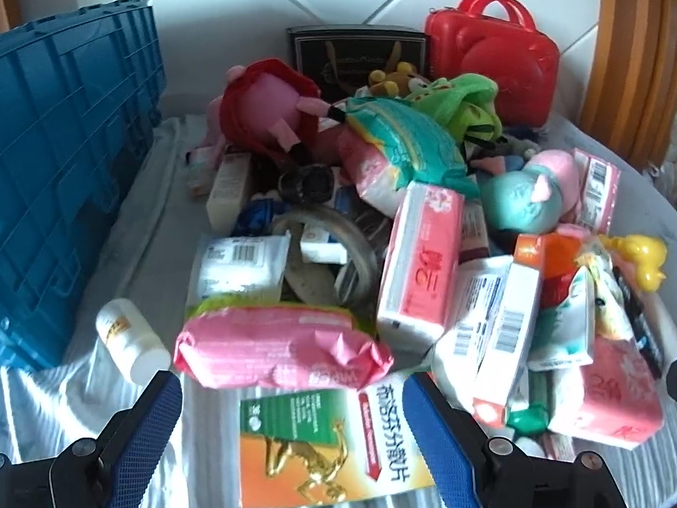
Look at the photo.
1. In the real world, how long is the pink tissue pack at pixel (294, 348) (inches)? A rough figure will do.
~6 inches
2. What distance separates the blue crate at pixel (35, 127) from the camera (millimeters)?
~206 millimeters
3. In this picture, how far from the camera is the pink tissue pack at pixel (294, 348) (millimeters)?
~215 millimeters
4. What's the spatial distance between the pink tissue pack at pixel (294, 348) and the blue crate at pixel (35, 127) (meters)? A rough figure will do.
~0.27 meters
